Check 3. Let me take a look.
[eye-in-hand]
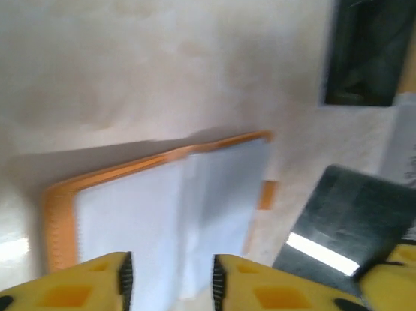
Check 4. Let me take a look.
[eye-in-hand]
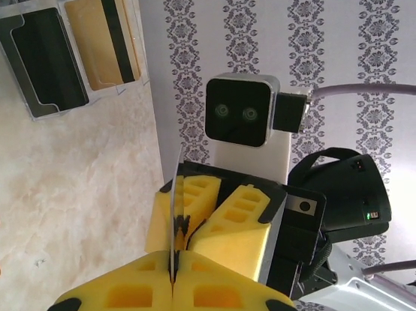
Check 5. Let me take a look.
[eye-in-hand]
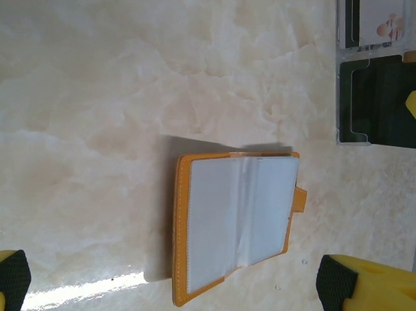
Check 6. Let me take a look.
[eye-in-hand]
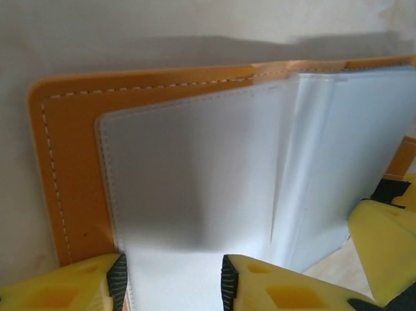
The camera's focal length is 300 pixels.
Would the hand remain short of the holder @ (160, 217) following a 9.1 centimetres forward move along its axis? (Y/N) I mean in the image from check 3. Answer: N
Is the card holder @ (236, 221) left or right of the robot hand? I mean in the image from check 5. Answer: right
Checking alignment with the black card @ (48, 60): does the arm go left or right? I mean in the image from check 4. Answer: left
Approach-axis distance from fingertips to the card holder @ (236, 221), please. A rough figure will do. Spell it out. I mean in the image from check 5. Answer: twelve centimetres
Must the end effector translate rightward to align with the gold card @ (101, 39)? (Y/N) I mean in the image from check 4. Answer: N
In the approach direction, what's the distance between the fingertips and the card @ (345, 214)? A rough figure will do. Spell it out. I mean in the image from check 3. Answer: five centimetres
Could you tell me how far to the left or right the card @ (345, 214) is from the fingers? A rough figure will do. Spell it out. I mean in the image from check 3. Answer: right by eight centimetres
